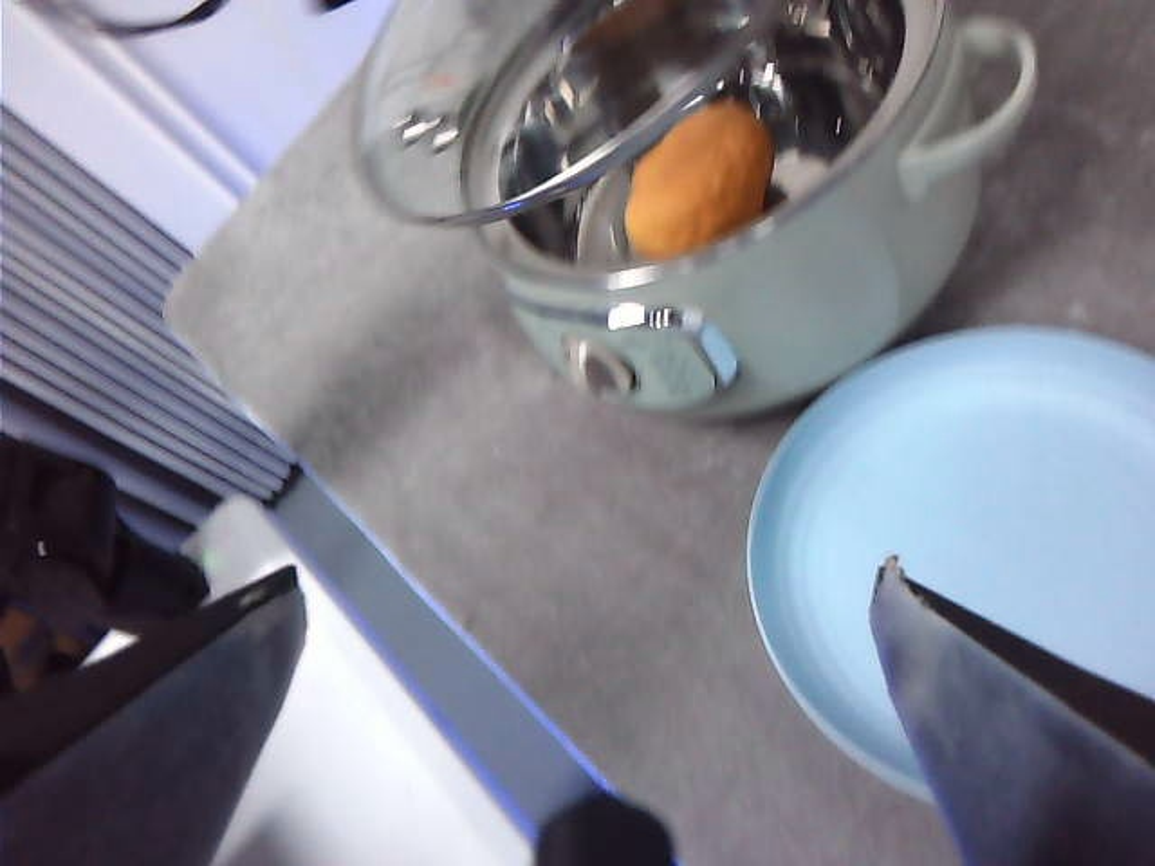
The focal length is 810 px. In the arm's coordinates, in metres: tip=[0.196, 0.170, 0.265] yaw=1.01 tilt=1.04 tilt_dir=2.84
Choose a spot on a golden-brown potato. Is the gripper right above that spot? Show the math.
Golden-brown potato: pixel (702, 177)
Where the gripper would land: (844, 835)
Error right in the picture ~ -0.002 m
Error up in the picture ~ 0.269 m
Picture right, in the arm's axes = (cos(yaw), sin(yaw)) = (cos(1.01), sin(1.01)) = (0.532, 0.847)
Picture up, in the arm's axes = (-sin(yaw), cos(yaw)) = (-0.847, 0.532)
Move = error right * picture right + error up * picture up = -0.002 * (0.532, 0.847) + 0.269 * (-0.847, 0.532) = (-0.229, 0.141) m
New position = tip + move = (0.196, 0.170) + (-0.229, 0.141) = (-0.033, 0.311) m
Length of the move = sqrt((-0.229)**2 + 0.141**2) = 0.269 m
Lined up (within 0.02 m)? 0.269 >= 0.02, so no
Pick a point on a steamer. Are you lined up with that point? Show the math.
Steamer: pixel (793, 269)
Where the gripper would land: (844, 835)
Error right in the picture ~ 0.031 m, after correcting for the viewing angle (in raw pixels, the point is left of the landing spot)
Error up in the picture ~ 0.191 m
Picture right, in the arm's axes = (cos(yaw), sin(yaw)) = (cos(1.01), sin(1.01)) = (0.532, 0.847)
Picture up, in the arm's axes = (-sin(yaw), cos(yaw)) = (-0.847, 0.532)
Move = error right * picture right + error up * picture up = 0.031 * (0.532, 0.847) + 0.191 * (-0.847, 0.532) = (-0.145, 0.128) m
New position = tip + move = (0.196, 0.170) + (-0.145, 0.128) = (0.051, 0.298) m
Length of the move = sqrt((-0.145)**2 + 0.128**2) = 0.193 m
Lined up (within 0.02 m)? 0.193 >= 0.02, so no
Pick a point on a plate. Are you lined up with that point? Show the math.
Plate: pixel (977, 522)
Where the gripper would land: (844, 835)
Error right in the picture ~ 0.079 m
Error up in the picture ~ 0.116 m
Picture right, in the arm's axes = (cos(yaw), sin(yaw)) = (cos(1.01), sin(1.01)) = (0.532, 0.847)
Picture up, in the arm's axes = (-sin(yaw), cos(yaw)) = (-0.847, 0.532)
Move = error right * picture right + error up * picture up = 0.079 * (0.532, 0.847) + 0.116 * (-0.847, 0.532) = (-0.056, 0.129) m
New position = tip + move = (0.196, 0.170) + (-0.056, 0.129) = (0.140, 0.299) m
Length of the move = sqrt((-0.056)**2 + 0.129**2) = 0.141 m
Lined up (within 0.02 m)? 0.141 >= 0.02, so no
